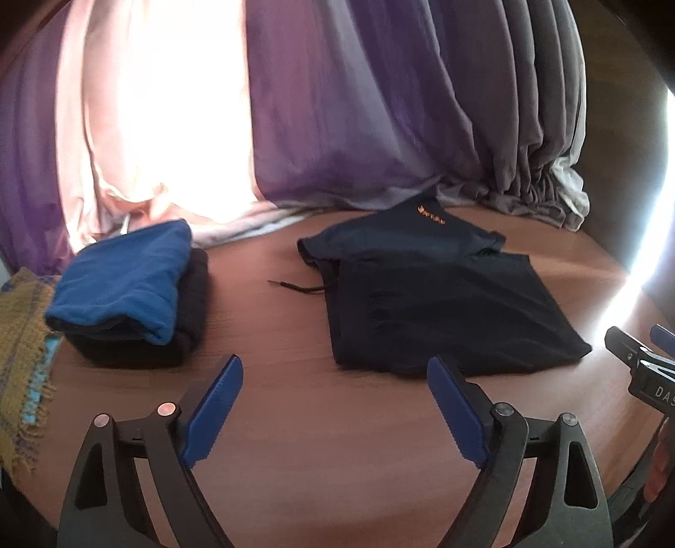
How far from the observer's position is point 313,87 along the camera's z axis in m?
0.33

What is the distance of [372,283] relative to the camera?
0.32 metres

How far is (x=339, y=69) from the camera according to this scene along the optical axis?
30.1cm

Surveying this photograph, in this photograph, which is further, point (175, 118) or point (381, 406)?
point (175, 118)

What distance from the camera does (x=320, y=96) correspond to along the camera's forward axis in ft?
1.10

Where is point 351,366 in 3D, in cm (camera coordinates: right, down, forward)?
(1.6, 8.0, 25.0)

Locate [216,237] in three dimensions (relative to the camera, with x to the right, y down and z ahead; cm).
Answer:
(-22.6, -8.9, 45.4)

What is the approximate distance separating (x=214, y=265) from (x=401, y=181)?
414mm

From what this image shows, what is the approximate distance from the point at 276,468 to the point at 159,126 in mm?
538

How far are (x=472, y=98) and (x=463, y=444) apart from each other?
55.5 centimetres

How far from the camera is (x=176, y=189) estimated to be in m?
0.42

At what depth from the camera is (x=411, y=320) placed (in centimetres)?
27.5

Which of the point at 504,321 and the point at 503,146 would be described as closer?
the point at 504,321

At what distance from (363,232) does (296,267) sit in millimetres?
127

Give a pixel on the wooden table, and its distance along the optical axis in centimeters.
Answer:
[317, 422], 20.6 centimeters

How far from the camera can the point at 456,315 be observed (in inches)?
10.85

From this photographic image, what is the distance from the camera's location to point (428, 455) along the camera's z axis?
0.17 meters

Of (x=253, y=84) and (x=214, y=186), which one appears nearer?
(x=253, y=84)

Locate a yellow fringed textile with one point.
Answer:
(21,350)
